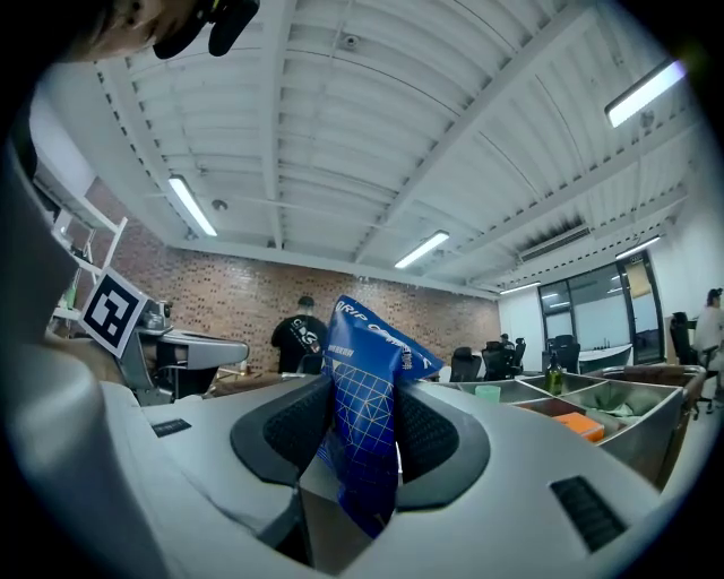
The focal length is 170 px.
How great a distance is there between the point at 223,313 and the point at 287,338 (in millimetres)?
2239

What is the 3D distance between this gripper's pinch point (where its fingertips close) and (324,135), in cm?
221.3

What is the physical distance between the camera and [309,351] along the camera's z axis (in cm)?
178.5

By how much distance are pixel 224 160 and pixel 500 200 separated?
13.124 feet

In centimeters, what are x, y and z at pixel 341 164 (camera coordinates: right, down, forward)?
(-18.8, -156.7, 180.0)

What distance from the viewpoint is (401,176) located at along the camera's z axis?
1.917 metres

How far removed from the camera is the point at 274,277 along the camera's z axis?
11.227 ft

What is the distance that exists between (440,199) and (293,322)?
262.4 cm

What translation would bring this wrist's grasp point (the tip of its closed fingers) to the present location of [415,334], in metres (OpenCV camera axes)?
(1.511, 1.007, 4.038)

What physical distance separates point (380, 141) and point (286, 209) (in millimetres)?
1833

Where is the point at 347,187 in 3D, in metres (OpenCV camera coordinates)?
(-0.119, -1.459, 2.142)

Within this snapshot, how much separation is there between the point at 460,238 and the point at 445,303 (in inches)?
89.10

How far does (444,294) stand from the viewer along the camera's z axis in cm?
478.5

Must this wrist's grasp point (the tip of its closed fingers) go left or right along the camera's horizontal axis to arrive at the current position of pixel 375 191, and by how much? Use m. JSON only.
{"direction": "right", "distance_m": 0.268}

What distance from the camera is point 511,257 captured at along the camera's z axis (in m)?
3.375

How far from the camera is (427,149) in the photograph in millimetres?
1503

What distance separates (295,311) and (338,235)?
1778 millimetres

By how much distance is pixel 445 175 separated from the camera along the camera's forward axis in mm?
1795

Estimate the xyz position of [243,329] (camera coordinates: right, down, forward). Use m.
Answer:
(-2.235, 0.737, 3.002)

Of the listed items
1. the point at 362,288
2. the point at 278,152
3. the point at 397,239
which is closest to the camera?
the point at 278,152

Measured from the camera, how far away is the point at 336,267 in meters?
3.879

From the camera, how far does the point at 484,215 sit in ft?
7.672

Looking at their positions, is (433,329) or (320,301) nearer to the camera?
(320,301)

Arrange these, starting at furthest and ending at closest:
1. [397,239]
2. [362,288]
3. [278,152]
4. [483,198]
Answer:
[362,288], [397,239], [483,198], [278,152]

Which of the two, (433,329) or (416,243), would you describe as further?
(433,329)

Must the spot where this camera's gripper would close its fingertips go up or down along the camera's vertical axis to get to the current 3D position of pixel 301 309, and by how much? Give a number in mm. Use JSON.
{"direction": "down", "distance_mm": 147}

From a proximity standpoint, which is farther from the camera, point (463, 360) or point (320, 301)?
point (320, 301)
